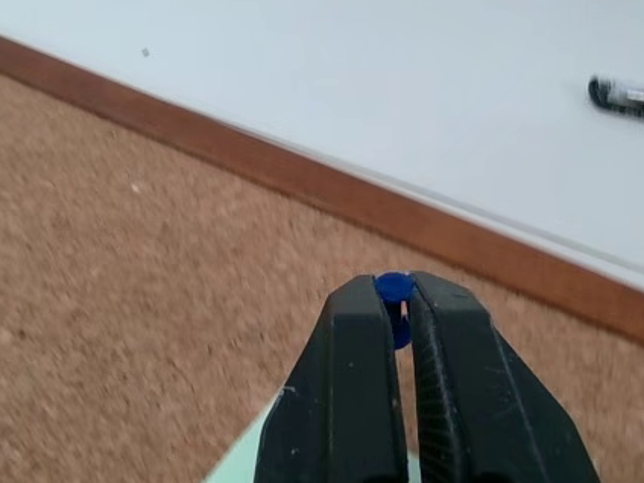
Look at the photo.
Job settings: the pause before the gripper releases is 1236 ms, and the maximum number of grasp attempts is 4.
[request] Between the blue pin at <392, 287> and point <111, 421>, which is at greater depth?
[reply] Point <111, 421>.
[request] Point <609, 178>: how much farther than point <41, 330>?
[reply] 6.4 cm.
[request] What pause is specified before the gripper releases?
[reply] 1236 ms
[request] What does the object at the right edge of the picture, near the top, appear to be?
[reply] A marker pen
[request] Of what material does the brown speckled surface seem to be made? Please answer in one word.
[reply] Cork
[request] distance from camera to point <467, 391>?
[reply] 6.7 cm.
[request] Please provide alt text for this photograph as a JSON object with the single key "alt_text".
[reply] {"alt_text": "Dark gripper jaws holding a small blue object above a brown speckled surface, with a white surface beyond a reddish-brown strip."}
